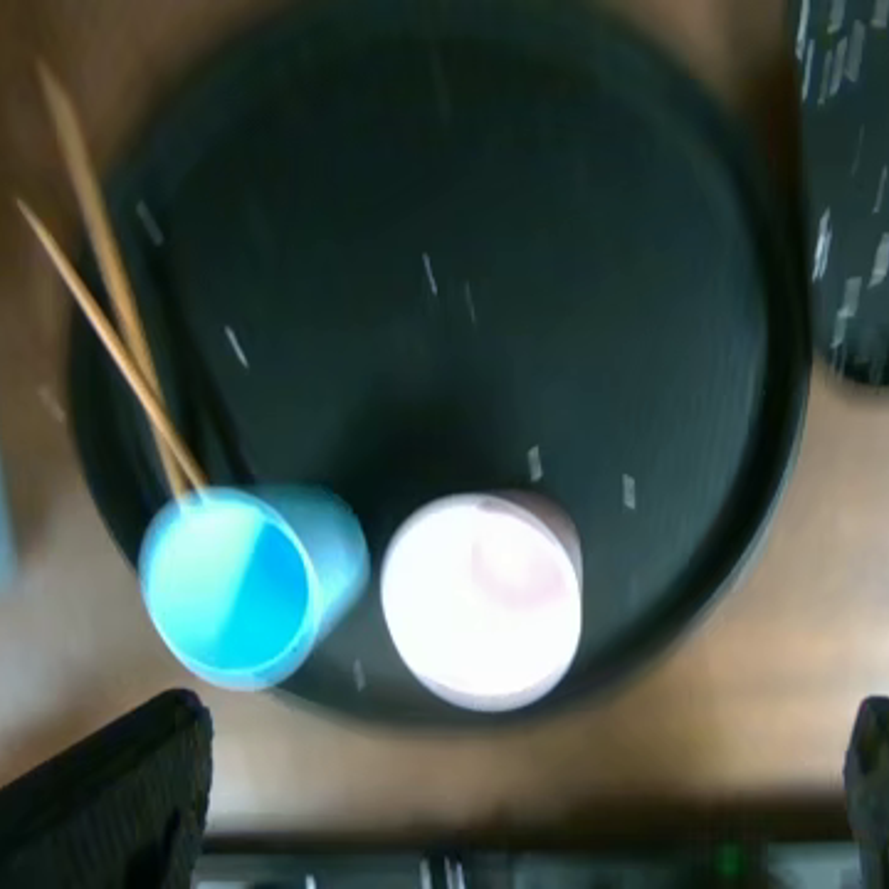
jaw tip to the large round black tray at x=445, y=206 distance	32.6 cm
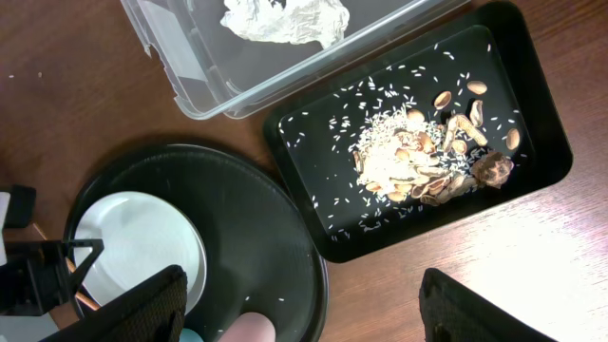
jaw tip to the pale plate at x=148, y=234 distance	37.9 cm
